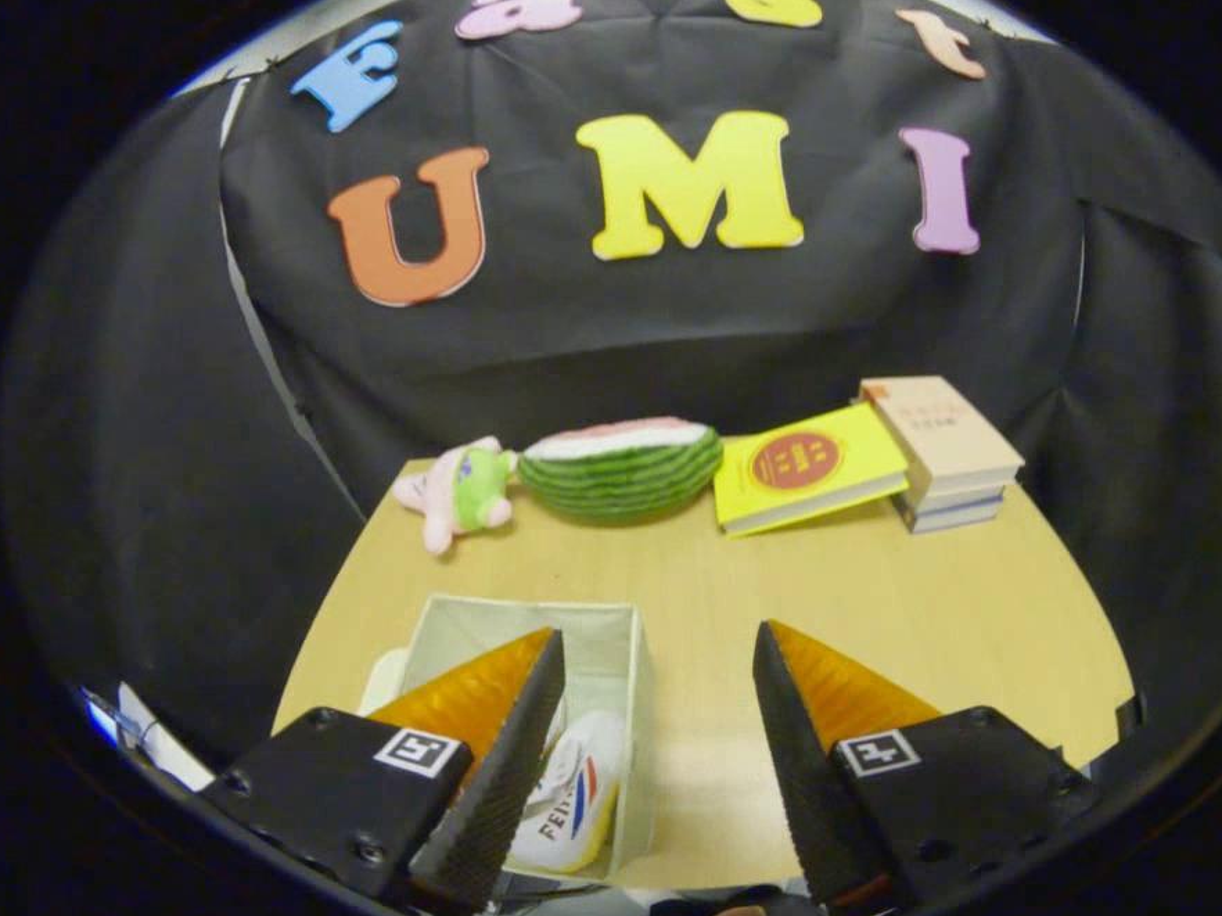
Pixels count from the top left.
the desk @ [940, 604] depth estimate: 41.5 cm
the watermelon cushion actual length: 27.3 cm
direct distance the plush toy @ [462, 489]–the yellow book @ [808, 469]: 46.3 cm
